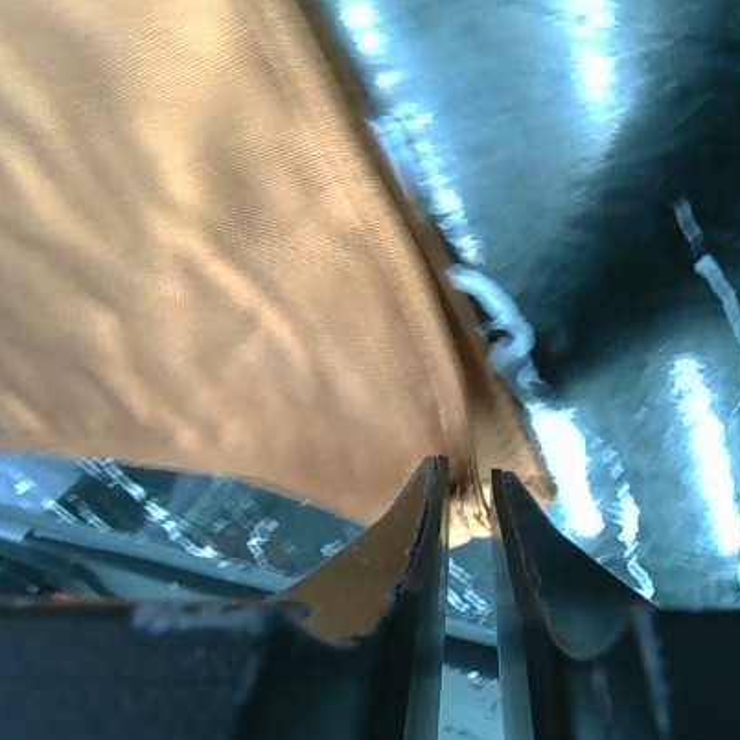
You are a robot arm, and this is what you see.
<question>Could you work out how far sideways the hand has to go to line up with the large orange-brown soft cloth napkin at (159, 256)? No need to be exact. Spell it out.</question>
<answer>left: seventy-three millimetres</answer>
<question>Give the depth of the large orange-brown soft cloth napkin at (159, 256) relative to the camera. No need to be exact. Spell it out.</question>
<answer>one hundred seventy millimetres</answer>
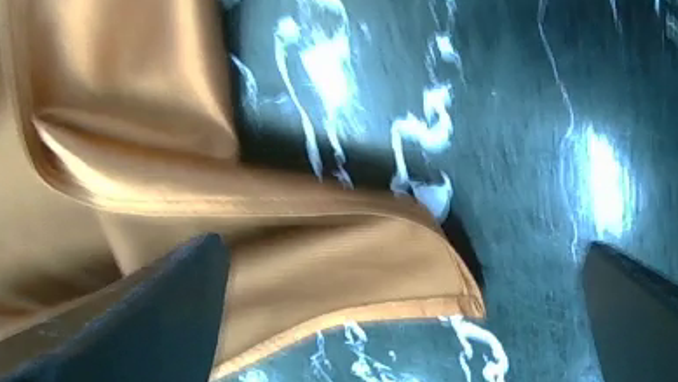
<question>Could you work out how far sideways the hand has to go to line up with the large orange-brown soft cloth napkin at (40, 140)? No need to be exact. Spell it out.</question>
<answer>left: one hundred thirty-five millimetres</answer>
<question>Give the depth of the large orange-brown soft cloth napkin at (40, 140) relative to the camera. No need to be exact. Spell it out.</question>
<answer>two hundred fifty-five millimetres</answer>
